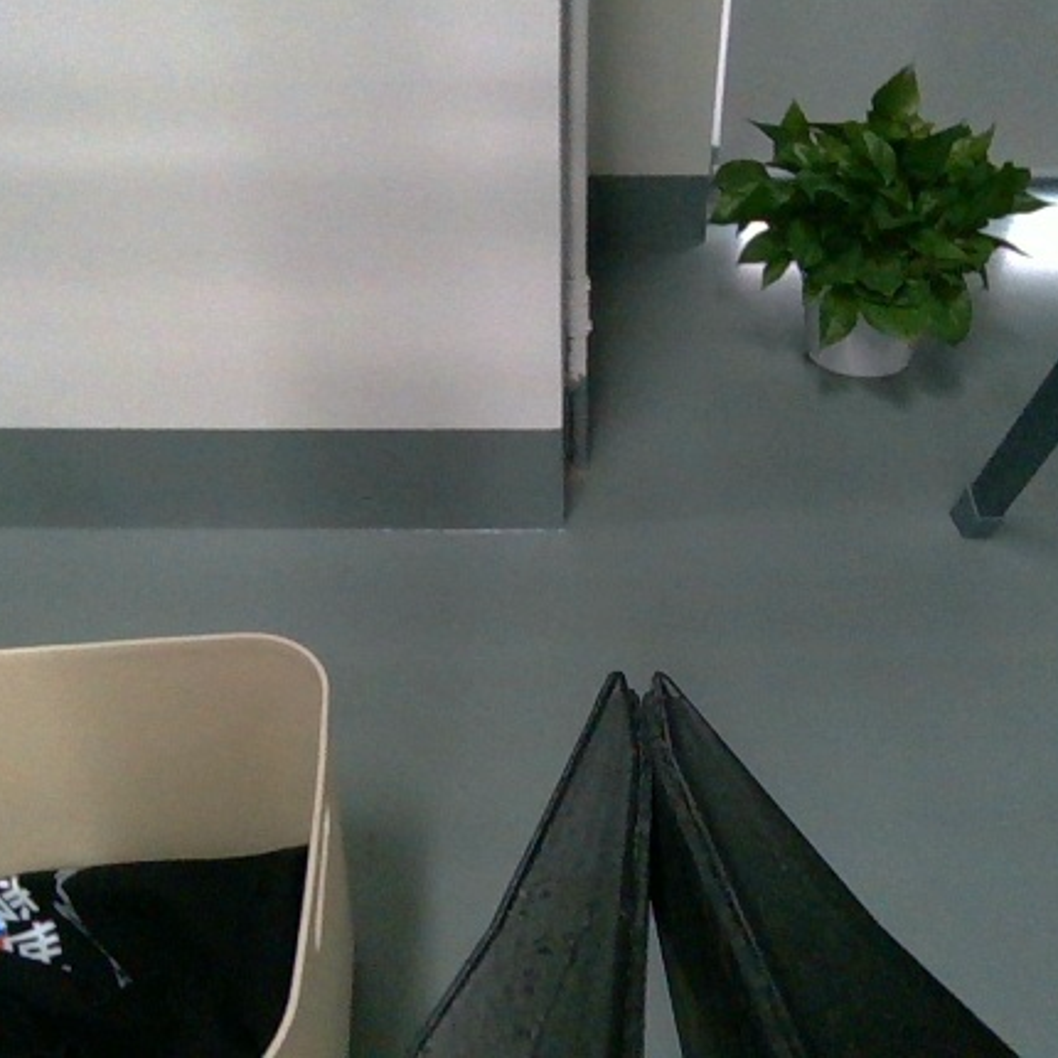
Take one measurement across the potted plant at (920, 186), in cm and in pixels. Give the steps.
Physical size ≈ 30.4 cm
Opposite edges: (802, 274), (992, 133)
Size in pixels = √((992 − 802)² + (274 − 133)²) = 237 px
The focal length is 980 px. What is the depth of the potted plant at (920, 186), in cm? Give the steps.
Distance = focal length × physical size / size in pixels = 980 × 30.4 / 237 = 125.7 cm
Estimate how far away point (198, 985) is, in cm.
52.4
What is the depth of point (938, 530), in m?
1.03
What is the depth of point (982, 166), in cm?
125.6
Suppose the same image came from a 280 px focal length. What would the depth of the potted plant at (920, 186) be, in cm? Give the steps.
Distance = focal length × physical size / size in pixels = 280 × 30.4 / 237 = 35.9 cm
